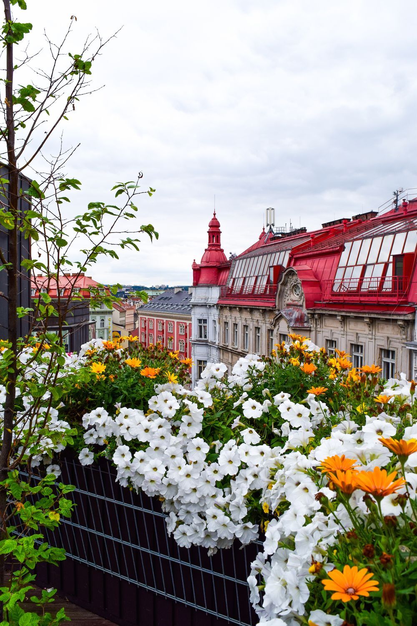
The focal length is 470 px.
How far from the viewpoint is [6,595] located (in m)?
2.57

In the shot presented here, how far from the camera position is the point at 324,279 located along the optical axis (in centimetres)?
1959

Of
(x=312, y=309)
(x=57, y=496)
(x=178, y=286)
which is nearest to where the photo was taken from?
(x=57, y=496)

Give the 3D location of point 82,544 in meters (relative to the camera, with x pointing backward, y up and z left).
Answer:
(-3.97, -1.97, 1.07)

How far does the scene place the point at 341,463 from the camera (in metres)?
1.75

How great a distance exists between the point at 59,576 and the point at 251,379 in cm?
255

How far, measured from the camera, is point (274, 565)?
1.87 metres

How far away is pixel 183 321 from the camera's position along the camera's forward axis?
56.0 m

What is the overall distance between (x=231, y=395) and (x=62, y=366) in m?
1.44

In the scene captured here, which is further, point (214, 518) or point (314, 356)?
point (314, 356)

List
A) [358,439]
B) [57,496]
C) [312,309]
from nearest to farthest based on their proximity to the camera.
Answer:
[358,439], [57,496], [312,309]

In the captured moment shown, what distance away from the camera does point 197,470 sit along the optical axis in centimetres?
296

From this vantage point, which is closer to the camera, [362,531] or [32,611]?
[362,531]

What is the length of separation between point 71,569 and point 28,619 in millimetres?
1642

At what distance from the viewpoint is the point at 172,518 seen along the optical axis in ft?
10.2

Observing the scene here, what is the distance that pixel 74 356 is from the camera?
5.23 meters

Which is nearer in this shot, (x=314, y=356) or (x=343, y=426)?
(x=343, y=426)

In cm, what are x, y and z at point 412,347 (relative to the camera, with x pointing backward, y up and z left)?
(-1391, -104, -609)

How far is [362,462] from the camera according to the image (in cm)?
202

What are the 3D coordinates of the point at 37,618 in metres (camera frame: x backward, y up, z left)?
(-2.72, -1.78, 1.00)

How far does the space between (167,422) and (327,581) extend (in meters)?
1.98

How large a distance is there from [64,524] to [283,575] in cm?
285

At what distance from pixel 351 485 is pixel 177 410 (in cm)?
203
